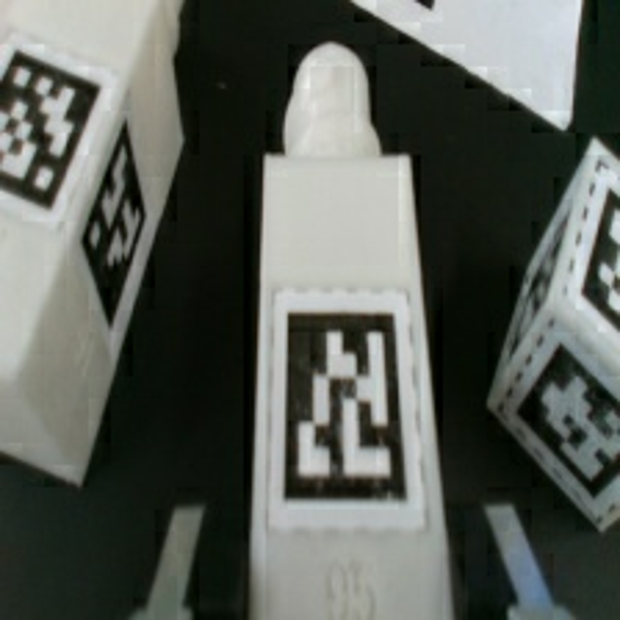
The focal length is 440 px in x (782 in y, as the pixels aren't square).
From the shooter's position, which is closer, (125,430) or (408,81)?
(125,430)

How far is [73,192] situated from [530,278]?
0.363ft

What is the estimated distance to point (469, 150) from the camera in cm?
13.7

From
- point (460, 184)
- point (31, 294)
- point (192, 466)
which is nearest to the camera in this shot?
point (31, 294)

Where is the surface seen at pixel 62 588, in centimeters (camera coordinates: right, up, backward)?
(-5.2, -3.3, -9.0)

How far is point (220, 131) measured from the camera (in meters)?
0.13

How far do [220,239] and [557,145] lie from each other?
10.8 centimetres

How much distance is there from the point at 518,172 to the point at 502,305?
0.03 m

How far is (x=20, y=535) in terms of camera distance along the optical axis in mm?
93

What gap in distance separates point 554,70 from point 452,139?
45 millimetres

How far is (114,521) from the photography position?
0.10 m

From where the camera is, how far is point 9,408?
0.08 m

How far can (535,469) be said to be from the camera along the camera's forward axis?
4.21 inches

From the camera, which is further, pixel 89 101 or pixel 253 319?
pixel 253 319

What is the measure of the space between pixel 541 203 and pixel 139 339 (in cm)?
11.7

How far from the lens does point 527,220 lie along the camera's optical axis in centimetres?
13.1

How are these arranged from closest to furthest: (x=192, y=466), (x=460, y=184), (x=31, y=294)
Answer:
(x=31, y=294) < (x=192, y=466) < (x=460, y=184)

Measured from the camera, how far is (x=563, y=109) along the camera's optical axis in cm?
14.7

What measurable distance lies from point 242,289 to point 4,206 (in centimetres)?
5.2

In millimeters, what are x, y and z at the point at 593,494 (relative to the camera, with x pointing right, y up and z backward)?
(64, -24, -101)

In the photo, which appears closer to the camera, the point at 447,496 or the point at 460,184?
the point at 447,496

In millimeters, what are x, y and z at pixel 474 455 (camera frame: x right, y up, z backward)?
(39, -21, -107)

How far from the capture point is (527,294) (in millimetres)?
117
